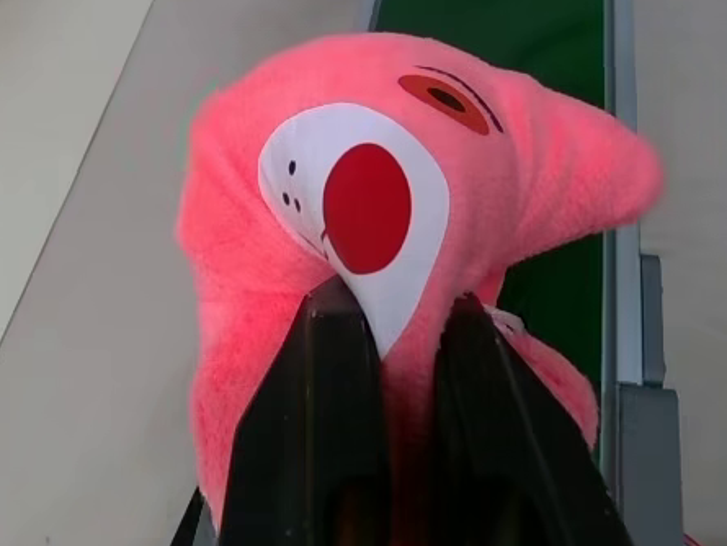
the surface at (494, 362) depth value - 2.6 inches
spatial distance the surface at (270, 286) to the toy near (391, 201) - 1.3 inches
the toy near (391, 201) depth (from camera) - 3.1 inches
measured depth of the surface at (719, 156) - 10.3 inches
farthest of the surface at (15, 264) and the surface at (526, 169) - the surface at (15, 264)
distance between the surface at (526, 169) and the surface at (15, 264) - 9.8 inches
